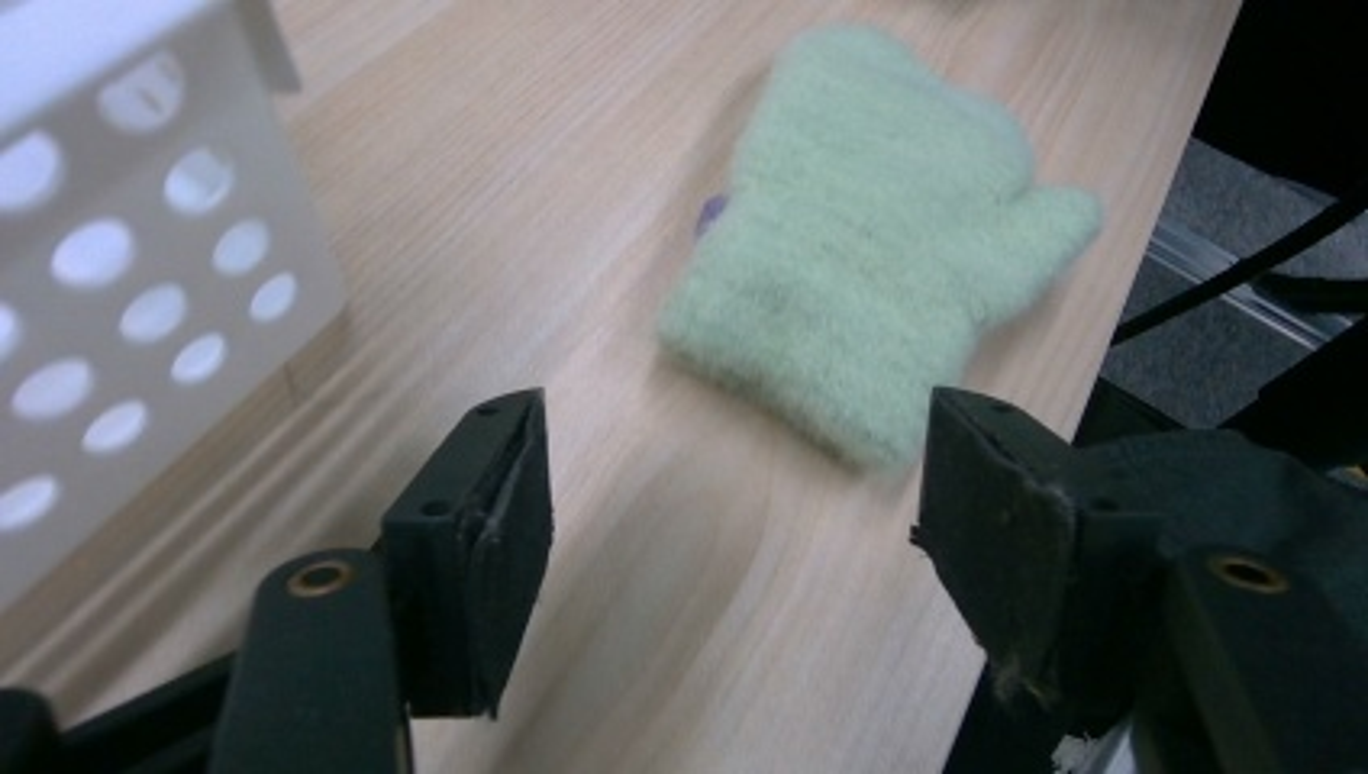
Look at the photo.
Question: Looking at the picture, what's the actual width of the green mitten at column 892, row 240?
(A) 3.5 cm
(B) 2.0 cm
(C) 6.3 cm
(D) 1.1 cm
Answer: (C)

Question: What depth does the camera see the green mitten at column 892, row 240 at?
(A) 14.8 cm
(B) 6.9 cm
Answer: (A)

